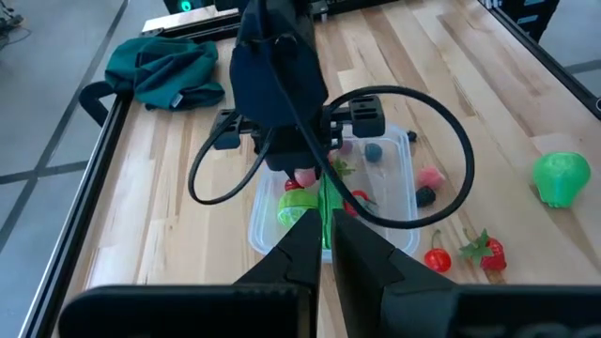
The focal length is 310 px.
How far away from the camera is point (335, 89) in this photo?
54.3 centimetres

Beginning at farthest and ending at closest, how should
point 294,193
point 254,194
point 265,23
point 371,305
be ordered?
point 254,194 → point 294,193 → point 265,23 → point 371,305

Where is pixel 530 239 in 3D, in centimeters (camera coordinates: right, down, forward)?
(25.1, 7.5, 33.2)

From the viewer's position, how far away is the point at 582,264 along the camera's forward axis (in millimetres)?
306

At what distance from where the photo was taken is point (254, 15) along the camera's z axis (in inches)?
7.34

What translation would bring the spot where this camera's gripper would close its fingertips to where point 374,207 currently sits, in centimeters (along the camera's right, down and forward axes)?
(8.1, 2.6, 27.9)

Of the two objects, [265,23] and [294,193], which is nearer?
[265,23]

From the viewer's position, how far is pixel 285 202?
0.383 m

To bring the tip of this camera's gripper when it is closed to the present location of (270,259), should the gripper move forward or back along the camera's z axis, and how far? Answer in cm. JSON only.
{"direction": "back", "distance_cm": 4.1}

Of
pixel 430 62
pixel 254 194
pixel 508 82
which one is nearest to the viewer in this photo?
pixel 254 194

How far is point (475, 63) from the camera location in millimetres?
522

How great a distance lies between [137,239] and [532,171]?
521 millimetres

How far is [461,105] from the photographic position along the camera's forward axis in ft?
1.540

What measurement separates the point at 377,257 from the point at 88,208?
1.726 ft

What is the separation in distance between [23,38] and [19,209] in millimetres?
2619

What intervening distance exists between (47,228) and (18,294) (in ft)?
1.169

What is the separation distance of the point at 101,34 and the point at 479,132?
372.5cm

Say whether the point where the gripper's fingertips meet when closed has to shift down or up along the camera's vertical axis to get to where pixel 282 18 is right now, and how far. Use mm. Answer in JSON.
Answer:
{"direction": "up", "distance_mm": 113}

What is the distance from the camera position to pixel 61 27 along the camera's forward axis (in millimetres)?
3312

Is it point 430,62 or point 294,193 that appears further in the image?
point 430,62

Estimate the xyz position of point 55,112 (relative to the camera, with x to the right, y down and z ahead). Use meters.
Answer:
(-1.944, -0.470, 2.366)

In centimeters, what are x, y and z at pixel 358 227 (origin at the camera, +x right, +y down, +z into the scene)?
(1.6, 1.6, 8.8)

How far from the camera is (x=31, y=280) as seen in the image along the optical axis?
1508 mm

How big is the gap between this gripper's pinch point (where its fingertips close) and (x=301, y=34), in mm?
136

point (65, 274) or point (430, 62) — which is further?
point (430, 62)

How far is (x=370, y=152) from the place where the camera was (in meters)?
0.438

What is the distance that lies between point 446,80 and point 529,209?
253 millimetres
